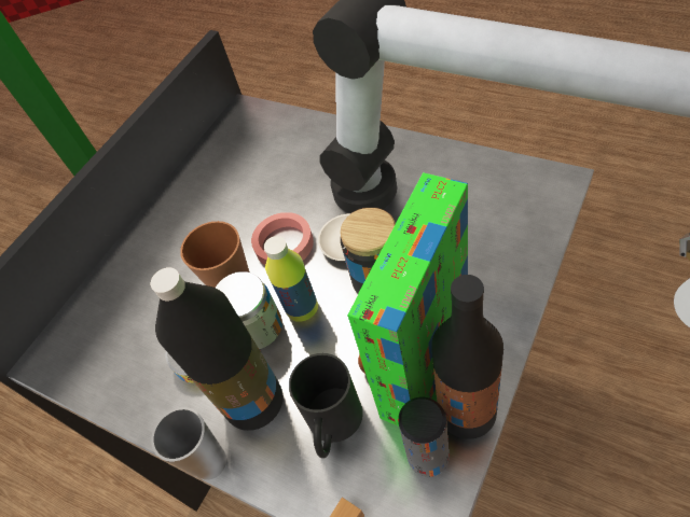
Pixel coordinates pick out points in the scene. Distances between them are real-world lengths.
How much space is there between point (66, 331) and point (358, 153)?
554mm

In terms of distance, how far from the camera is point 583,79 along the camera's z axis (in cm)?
66.4

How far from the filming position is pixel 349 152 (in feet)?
3.016

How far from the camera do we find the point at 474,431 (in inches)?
29.46

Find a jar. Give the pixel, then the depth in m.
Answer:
[253,306], 0.827 m

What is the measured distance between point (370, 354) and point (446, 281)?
0.132m

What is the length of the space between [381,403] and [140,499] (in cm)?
120.6

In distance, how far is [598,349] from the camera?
1703 mm

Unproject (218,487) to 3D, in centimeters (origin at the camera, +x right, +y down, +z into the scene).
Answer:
(-16.6, 30.1, 78.8)

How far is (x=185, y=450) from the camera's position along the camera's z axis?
78.9 cm

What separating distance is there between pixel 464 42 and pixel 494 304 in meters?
0.375

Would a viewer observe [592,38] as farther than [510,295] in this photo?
No

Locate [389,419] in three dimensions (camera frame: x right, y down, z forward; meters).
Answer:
(0.059, 0.212, 0.788)

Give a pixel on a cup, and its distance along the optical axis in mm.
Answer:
[183, 438], 779 mm

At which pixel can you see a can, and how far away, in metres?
(425,435), 0.647 metres

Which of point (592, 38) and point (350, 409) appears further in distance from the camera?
point (350, 409)

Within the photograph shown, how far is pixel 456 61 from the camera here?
0.707 metres

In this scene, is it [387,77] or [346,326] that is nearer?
[346,326]

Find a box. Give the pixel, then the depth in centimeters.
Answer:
(411, 294), 58.4 centimeters

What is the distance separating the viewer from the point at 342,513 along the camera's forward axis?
716mm

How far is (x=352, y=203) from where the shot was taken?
0.995 m
